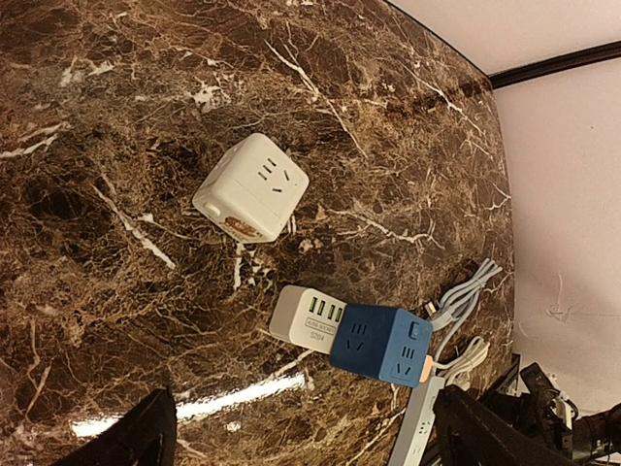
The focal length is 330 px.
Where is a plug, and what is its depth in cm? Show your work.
Position in the image: (307, 317)
Edge pixels: (276, 307), (338, 327)
Size in the image = sqrt((338 - 276)**2 + (327 - 307)**2) = 65 px
Physical size ~ 5.7 cm
Depth = focal length * physical size / size in the image = 330 * 5.7 / 65 = 28.9 cm
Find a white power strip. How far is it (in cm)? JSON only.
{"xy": [419, 416], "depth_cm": 37.1}
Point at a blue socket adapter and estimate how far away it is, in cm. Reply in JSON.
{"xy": [380, 344], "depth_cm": 24.1}
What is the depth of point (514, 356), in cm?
69.3
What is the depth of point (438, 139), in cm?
47.0
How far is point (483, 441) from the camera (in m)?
0.06
